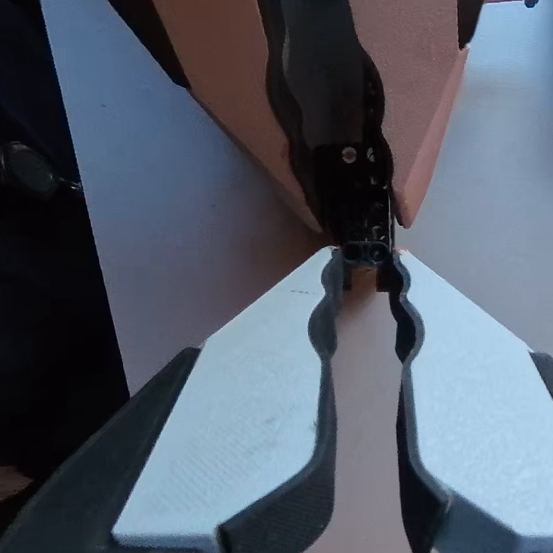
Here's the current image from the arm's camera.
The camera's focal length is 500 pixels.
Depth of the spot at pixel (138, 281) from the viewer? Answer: 23.0 centimeters.
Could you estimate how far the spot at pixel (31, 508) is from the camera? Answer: 7.2 centimeters, roughly.
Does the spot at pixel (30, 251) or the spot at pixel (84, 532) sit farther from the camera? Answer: Probably the spot at pixel (30, 251).
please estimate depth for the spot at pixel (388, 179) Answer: It's about 15.8 centimeters away.
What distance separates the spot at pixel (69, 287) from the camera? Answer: The camera is 33.7 centimeters from the spot at pixel (69, 287).
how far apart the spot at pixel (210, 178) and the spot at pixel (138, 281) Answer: The distance is about 5.4 centimeters.
